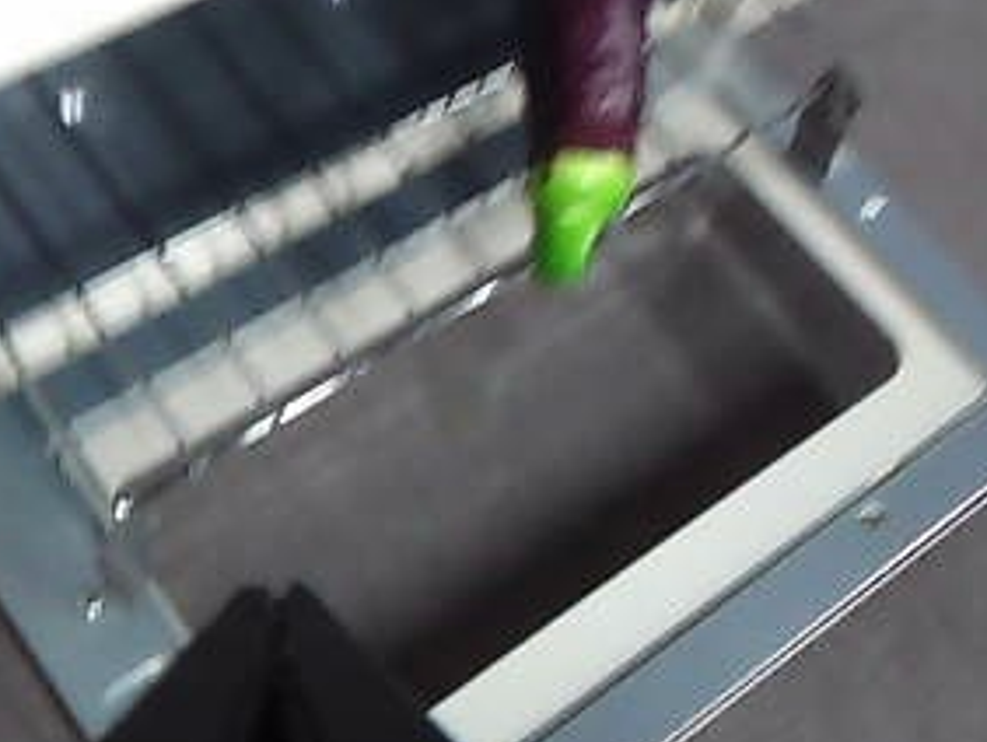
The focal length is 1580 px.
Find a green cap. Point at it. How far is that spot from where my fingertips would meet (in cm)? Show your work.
Where the fingertips would meet: pixel (284, 702), depth ≈ 12.3 cm
Green cap: pixel (582, 187), depth ≈ 39.2 cm
Forward = object depth − fingertip depth = 39.2 − 12.3 = 26.9 cm
Right of the fingertips ≈ 7.6 cm
Down from the fingertips ≈ -6.3 cm
Straight-line distance = √(forward² + right² + down²) = √(26.9² + 7.6² + (-6.3)²) = 28.7 cm
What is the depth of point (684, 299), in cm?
50.6
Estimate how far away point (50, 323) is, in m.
0.408
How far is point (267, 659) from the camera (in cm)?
11.4
